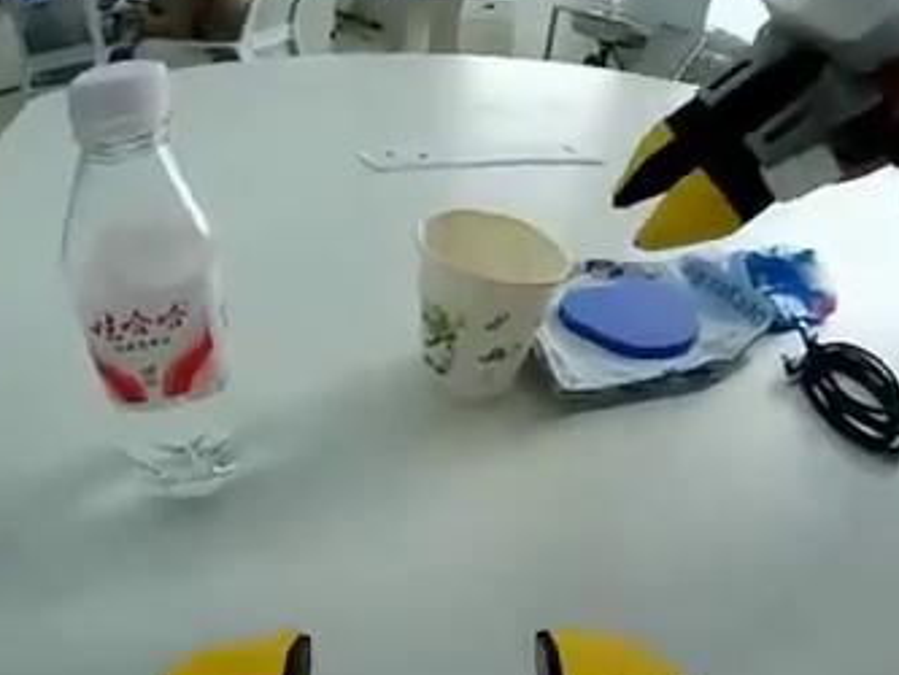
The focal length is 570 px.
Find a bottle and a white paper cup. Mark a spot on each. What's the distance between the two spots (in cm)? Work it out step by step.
Bottle: pixel (141, 249), depth ≈ 15.2 cm
White paper cup: pixel (476, 338), depth ≈ 26.2 cm
Gap in the image plane ≈ 11.0 cm
Depth gap = 26.2 − 15.2 = 11.0 cm
Straight-line distance = √(gap in the image plane² + depth gap²) = √(11.0² + 11.0²) = 15.6 cm
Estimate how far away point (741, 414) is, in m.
0.311
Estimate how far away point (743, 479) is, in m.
0.272
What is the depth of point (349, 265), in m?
0.377
